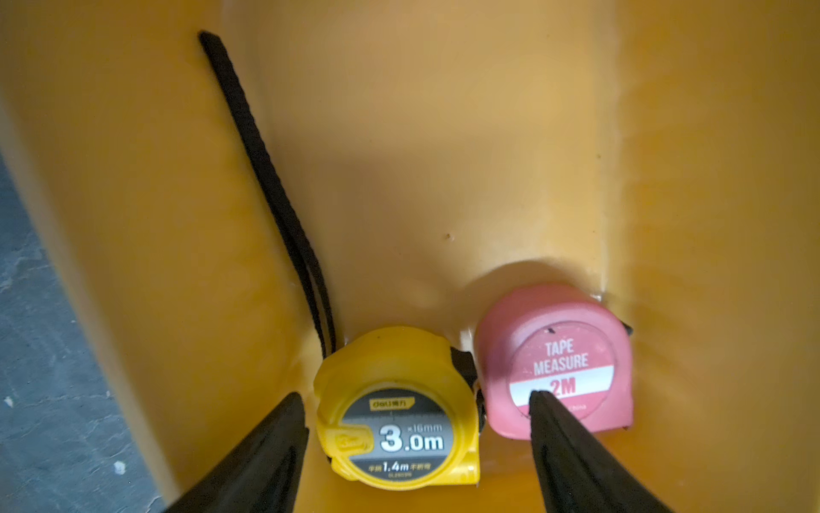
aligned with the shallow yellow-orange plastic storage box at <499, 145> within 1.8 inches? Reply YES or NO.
NO.
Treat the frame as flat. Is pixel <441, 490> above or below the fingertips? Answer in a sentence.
Pixel <441, 490> appears below the fingertips in the frame.
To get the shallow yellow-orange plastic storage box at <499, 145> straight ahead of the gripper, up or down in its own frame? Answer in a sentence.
It's up.
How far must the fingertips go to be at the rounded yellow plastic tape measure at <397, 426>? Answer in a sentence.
I estimate 0.4 inches.
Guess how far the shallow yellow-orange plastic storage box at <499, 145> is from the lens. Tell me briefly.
Around 4.3 inches.
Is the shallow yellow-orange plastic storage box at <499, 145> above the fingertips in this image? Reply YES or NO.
YES.
